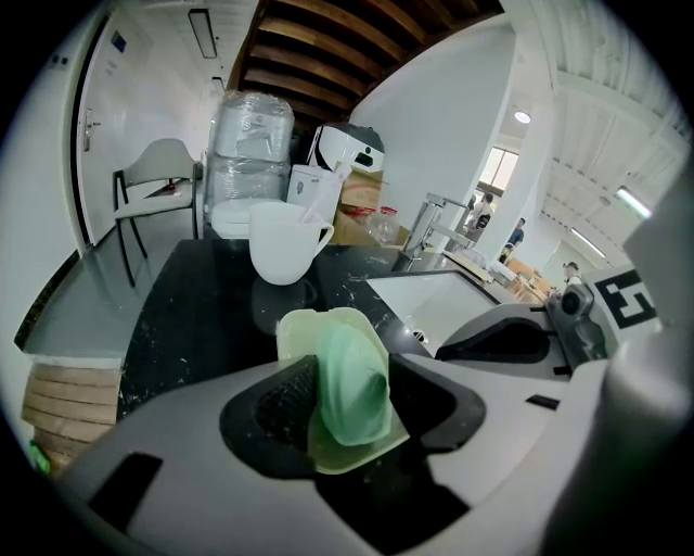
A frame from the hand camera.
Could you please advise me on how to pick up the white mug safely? Grip it gently by its handle or sides and keep it upright so that nothing inside tips out.
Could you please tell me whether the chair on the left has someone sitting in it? No, it is empty.
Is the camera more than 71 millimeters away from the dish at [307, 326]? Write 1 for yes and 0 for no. 1
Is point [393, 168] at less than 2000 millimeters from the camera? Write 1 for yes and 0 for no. 1
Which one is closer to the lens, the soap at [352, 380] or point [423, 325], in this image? soap at [352, 380]
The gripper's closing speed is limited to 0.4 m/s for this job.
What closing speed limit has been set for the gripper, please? 0.4 m/s
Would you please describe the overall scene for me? A gripper is working over a dark countertop, with a pale green dish and a smooth green item between its jaws. A white mug and a sink with a metal tap are nearby. Behind them are a chair, plastic-wrapped items and cardboard boxes, with people visible in the background on the right.
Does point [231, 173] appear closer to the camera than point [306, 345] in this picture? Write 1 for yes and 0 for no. 0
